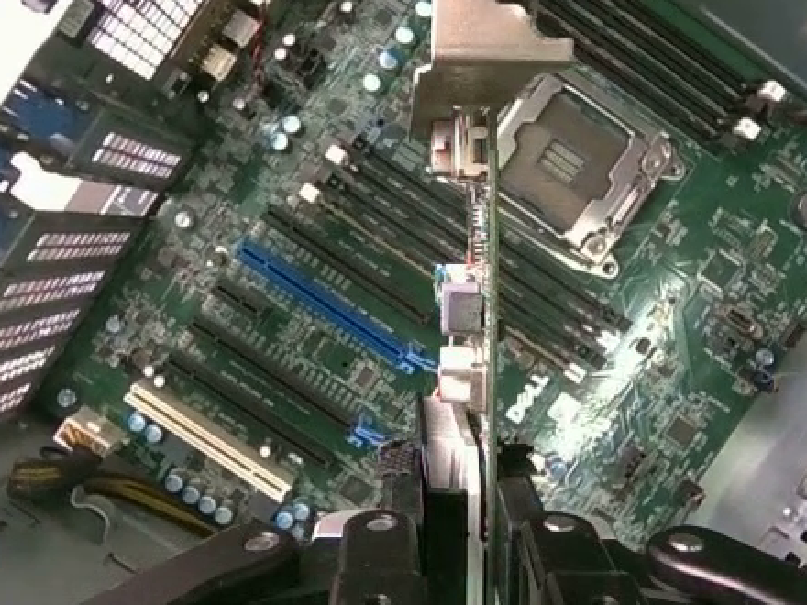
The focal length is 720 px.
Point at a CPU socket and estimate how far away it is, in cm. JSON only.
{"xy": [582, 160], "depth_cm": 33.4}
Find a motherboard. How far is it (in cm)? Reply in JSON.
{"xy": [266, 316], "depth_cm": 33.4}
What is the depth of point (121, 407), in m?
0.336
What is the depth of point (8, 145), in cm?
22.0
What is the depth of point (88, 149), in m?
0.233
